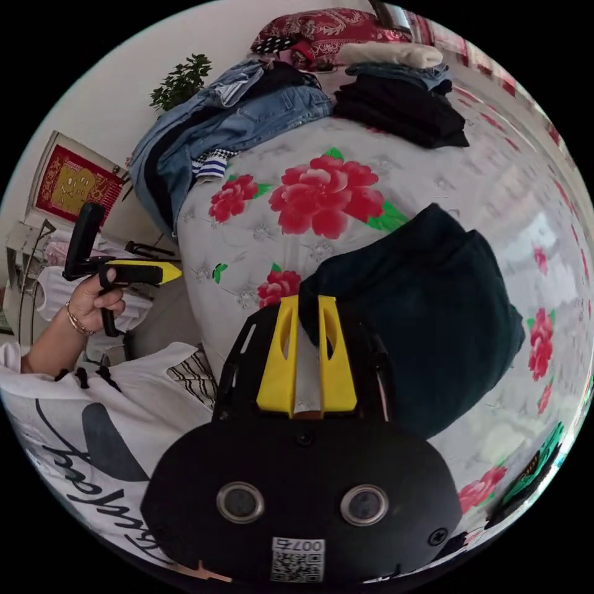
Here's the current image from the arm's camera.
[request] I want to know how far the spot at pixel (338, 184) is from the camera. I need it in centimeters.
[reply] About 26.3 cm.
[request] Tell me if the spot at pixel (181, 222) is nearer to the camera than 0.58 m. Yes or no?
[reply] Yes.
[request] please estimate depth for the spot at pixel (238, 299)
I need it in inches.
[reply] It's 10.8 in away.
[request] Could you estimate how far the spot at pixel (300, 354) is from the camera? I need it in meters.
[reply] Estimated at 0.236 m.
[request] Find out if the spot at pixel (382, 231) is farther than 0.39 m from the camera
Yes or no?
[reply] No.
